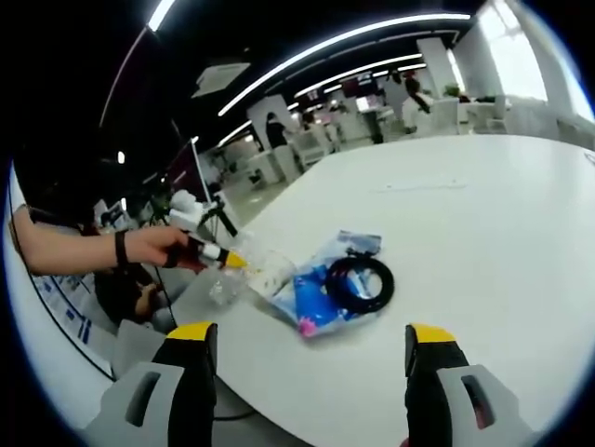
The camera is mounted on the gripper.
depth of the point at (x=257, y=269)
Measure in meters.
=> 0.35 m.
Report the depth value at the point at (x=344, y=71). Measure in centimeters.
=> 350 cm.
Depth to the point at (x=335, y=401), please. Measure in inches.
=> 7 in.
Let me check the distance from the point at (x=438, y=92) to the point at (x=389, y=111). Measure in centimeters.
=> 272 cm.
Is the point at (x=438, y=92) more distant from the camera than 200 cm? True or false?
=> True.
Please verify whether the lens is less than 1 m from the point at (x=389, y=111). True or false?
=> False.
